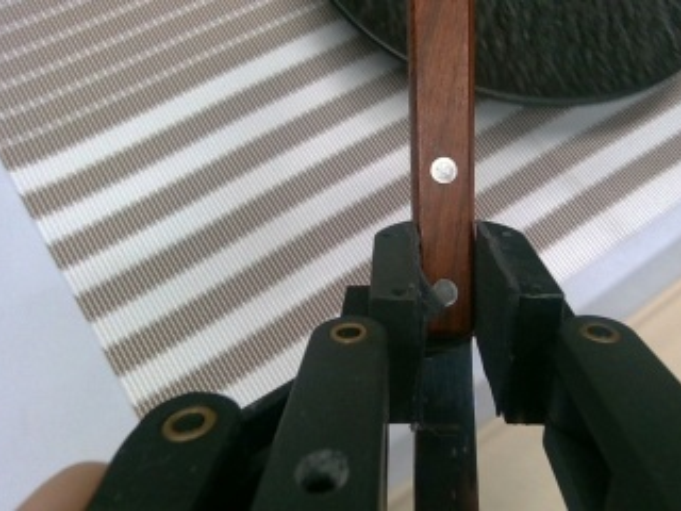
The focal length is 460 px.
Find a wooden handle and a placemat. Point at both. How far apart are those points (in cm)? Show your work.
Wooden handle: at (433, 192), depth ~ 9.4 cm
Placemat: at (196, 122), depth ~ 18.7 cm
Difference in the image plane ~ 9.8 cm
Depth difference = 18.7 - 9.4 = 9.3 cm
Total distance = sqrt(difference in the image plane**2 + depth difference**2) = sqrt(9.8**2 + 9.3**2) = 13.5 cm
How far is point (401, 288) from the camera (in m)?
0.076
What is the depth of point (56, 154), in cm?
17.9
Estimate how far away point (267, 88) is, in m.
0.194
